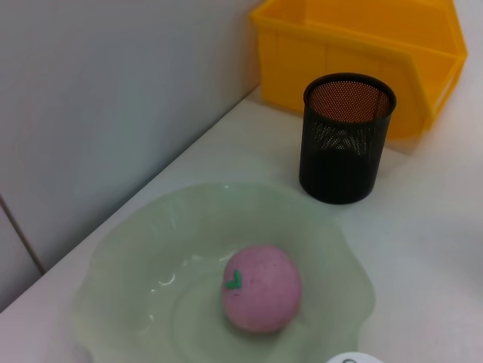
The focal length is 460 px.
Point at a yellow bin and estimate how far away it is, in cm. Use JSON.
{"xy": [406, 43], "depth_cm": 57.0}
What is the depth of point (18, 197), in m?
0.38
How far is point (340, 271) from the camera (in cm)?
36.3
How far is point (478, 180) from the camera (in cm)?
48.5
